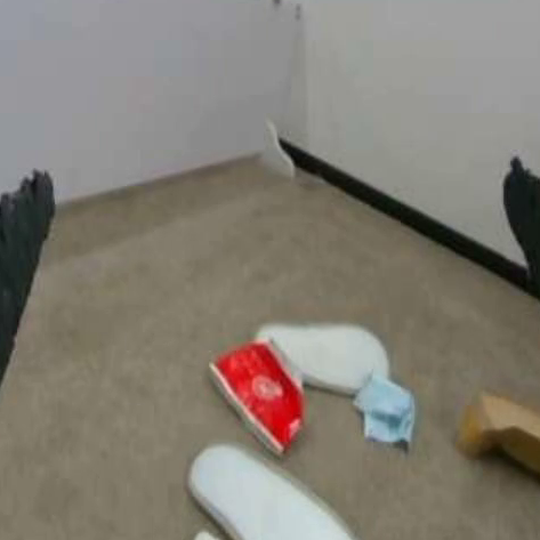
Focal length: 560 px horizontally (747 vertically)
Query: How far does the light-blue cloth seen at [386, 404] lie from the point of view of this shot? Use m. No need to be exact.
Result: 0.93m
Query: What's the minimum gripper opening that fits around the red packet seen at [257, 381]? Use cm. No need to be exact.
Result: 10cm
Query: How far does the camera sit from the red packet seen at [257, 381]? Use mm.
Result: 876mm
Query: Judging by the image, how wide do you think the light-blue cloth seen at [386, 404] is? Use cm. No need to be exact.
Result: 10cm
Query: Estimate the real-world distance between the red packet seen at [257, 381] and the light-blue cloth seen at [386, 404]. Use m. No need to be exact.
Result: 0.23m
